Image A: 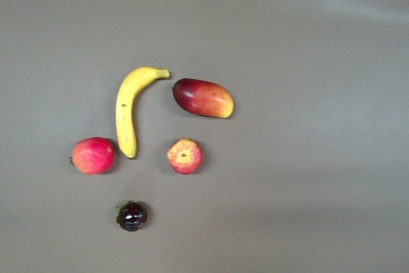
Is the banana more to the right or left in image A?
left

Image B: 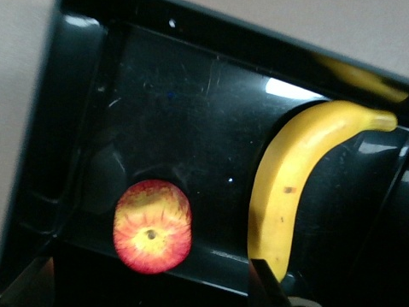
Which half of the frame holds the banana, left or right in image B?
right

